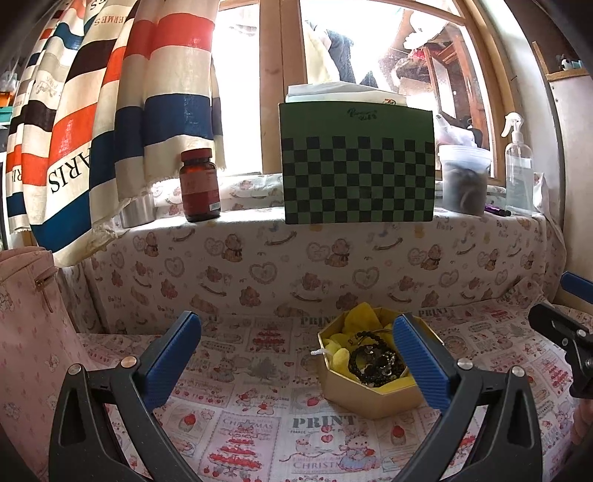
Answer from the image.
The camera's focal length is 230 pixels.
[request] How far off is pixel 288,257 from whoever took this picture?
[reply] approx. 0.282 m
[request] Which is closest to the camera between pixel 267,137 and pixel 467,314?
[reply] pixel 467,314
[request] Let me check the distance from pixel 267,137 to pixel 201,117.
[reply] approx. 0.152 m
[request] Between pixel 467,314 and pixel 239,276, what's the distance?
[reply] approx. 0.347 m
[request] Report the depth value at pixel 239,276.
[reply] approx. 0.295 m
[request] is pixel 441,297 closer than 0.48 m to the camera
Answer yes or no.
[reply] yes
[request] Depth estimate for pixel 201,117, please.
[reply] approx. 0.258 m
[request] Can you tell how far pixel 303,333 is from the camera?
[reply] approx. 0.279 m
